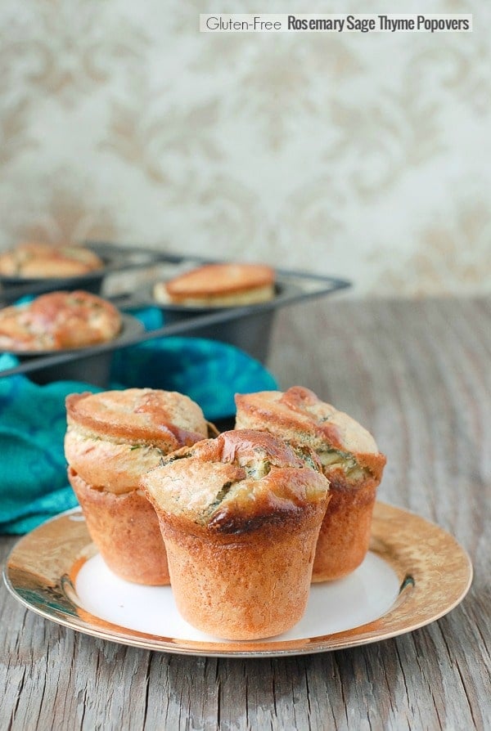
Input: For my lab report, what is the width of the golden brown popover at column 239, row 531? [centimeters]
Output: 8.8 cm
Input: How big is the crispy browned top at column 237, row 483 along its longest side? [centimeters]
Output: 7.8 cm
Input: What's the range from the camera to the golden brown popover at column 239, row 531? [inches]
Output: 22.4 in
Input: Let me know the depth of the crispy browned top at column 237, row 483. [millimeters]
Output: 570 mm
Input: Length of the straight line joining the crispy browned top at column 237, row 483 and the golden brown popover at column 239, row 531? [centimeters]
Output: 2.0 cm
